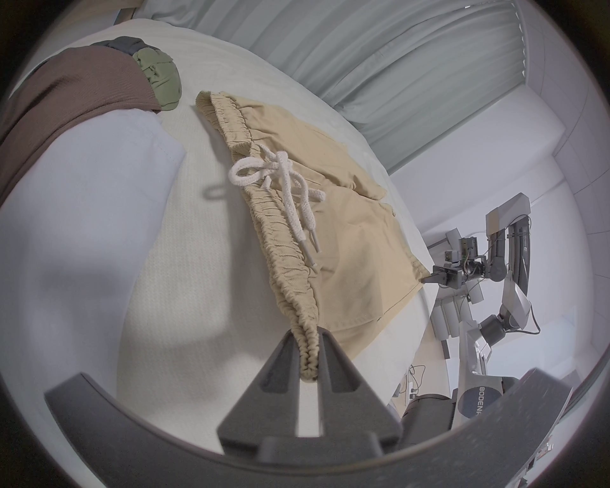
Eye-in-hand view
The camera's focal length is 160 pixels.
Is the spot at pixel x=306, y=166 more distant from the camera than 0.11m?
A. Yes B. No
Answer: A. Yes
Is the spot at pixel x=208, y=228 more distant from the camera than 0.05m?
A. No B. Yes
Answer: B. Yes
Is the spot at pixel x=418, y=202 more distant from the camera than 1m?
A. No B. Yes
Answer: B. Yes
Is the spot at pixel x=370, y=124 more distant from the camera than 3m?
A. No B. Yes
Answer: A. No
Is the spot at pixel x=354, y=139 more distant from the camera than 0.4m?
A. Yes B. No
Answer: A. Yes
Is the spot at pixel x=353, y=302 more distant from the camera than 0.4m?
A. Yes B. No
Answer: B. No
